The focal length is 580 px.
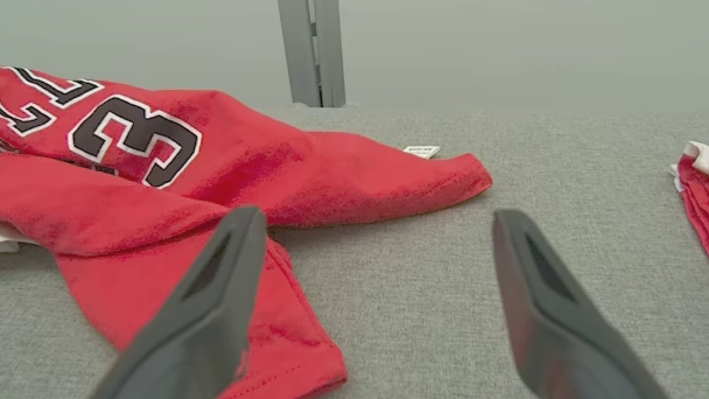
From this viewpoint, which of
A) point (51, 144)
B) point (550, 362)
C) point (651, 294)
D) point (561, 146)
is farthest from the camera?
point (561, 146)

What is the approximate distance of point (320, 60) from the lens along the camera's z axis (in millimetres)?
755

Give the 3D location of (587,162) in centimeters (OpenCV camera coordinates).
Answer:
(14.8, -2.3, 36.3)

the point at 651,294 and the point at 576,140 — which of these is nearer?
the point at 651,294

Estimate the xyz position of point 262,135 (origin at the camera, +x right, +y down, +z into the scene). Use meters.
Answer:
(-0.047, -0.033, 0.295)

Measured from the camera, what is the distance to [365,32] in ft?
2.378

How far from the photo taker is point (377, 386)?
0.753 ft

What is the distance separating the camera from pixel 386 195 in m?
0.294

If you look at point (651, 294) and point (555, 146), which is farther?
point (555, 146)

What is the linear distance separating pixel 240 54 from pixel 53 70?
0.279m

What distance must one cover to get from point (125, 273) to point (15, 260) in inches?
3.41

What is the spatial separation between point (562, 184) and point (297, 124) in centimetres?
20.2

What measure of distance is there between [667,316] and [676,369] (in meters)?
0.029

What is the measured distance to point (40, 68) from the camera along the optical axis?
0.803 metres

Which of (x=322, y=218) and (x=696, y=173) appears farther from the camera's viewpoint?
(x=696, y=173)

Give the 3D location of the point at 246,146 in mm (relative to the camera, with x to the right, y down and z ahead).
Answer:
(-55, -27, 293)

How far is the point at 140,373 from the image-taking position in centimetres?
7.2

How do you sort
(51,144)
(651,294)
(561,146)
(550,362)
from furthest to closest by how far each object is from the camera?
(561,146) → (51,144) → (651,294) → (550,362)

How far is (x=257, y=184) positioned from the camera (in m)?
0.291

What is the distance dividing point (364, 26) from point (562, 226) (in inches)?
19.19

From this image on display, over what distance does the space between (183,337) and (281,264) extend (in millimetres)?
174

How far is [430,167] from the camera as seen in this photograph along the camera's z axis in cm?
31.5

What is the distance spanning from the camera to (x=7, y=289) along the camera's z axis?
28.9 centimetres
